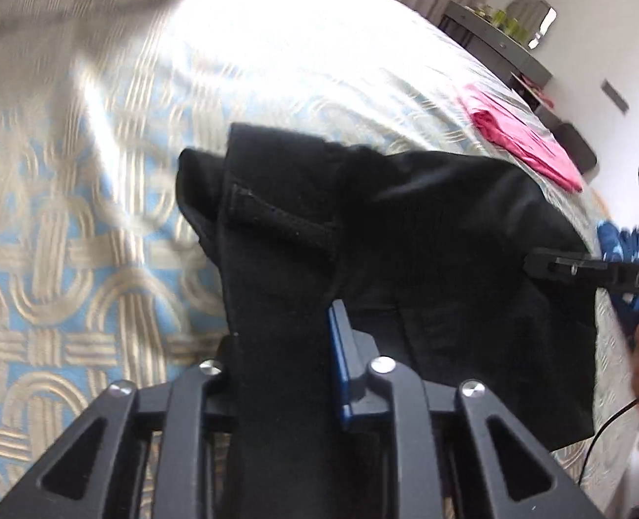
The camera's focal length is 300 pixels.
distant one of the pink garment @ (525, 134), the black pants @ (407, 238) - the pink garment
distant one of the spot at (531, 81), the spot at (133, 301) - the spot at (531, 81)
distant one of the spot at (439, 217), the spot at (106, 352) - the spot at (439, 217)
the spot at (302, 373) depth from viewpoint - 4 inches
